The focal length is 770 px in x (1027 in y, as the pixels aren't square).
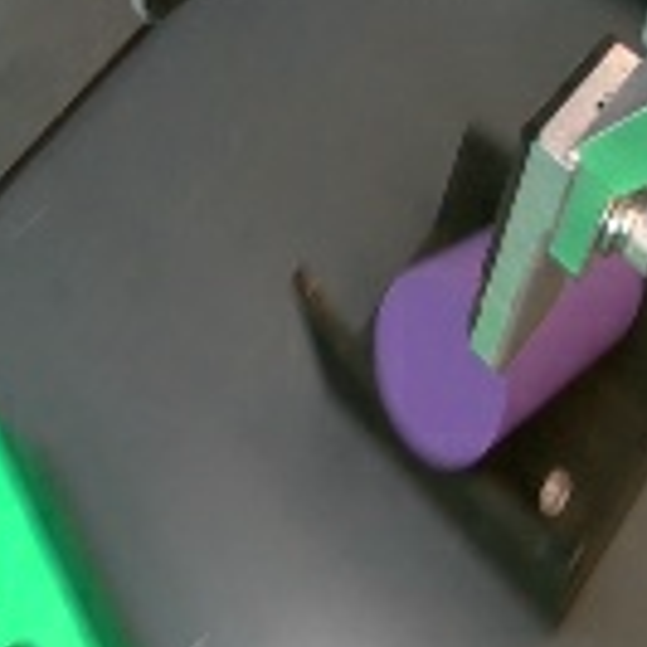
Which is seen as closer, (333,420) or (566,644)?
(566,644)

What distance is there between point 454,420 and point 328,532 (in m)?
0.096

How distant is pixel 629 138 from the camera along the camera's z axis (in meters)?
0.100

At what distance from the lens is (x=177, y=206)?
398mm

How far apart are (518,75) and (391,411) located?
6.94 inches

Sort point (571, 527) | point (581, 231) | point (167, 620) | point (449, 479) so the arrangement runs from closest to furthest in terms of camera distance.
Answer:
point (581, 231) < point (449, 479) < point (571, 527) < point (167, 620)

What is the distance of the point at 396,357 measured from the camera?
0.846 feet

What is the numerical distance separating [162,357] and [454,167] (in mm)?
153

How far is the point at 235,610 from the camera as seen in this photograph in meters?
0.317

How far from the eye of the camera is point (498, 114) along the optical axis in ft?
1.261

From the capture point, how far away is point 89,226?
40.4cm

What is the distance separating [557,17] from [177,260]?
0.219 m

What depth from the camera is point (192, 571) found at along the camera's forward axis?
327 millimetres

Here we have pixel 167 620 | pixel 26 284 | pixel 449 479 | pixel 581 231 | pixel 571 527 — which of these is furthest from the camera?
pixel 26 284

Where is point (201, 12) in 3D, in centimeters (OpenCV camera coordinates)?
(-7.3, -14.0, 44.7)

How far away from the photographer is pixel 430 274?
0.243 metres

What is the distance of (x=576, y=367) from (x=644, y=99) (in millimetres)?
182

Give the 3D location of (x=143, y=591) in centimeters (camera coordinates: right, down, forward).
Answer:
(-7.8, 8.6, 32.7)

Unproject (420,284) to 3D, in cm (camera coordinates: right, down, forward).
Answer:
(3.1, -0.9, 24.5)

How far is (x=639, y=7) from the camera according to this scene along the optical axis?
0.393m

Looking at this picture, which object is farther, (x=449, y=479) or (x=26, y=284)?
(x=26, y=284)

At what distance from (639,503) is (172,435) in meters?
0.198

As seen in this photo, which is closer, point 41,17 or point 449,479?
point 449,479
